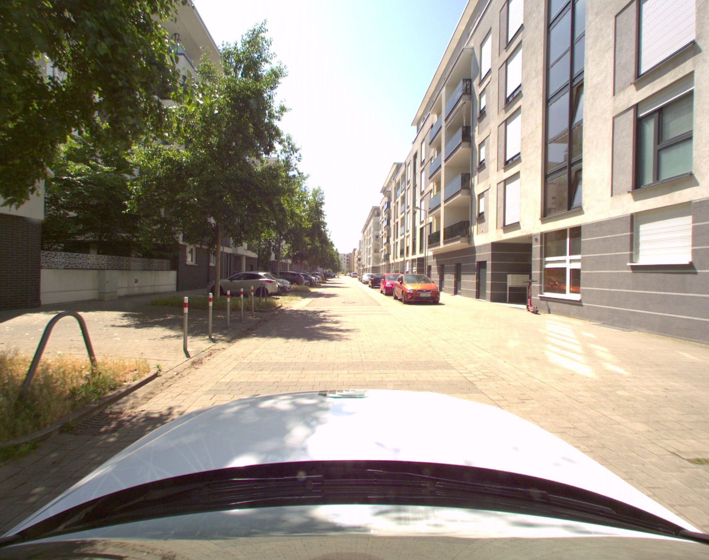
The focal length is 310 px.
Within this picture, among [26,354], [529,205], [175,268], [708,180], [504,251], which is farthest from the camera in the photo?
[175,268]

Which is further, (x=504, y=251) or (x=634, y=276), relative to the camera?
(x=504, y=251)

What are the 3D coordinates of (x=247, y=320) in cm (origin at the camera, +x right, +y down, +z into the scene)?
(-347, 127, 986)

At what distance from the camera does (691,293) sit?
714 cm

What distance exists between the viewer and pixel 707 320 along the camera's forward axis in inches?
270

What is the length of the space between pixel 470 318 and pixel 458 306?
3.70 m

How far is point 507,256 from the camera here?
16285mm

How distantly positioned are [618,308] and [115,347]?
12.3m

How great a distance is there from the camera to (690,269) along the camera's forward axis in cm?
714

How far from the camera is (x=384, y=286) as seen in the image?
69.0 ft

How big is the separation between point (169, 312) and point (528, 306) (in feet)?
43.2

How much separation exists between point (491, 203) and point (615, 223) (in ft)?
24.9

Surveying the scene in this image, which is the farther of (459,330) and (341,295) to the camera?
(341,295)

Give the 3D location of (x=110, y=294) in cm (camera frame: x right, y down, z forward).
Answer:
(-1087, 66, 1328)

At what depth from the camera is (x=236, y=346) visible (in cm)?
656

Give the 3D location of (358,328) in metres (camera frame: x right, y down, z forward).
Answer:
(0.08, 1.32, 8.62)

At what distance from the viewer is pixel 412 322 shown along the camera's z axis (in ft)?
31.5

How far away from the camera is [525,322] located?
959 cm

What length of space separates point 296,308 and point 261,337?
6270 millimetres

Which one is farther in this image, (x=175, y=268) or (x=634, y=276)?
(x=175, y=268)

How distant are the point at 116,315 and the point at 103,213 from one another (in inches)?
362

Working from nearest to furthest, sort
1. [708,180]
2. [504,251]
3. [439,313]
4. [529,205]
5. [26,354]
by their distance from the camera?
[26,354]
[708,180]
[439,313]
[529,205]
[504,251]

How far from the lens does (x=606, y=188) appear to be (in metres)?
9.30
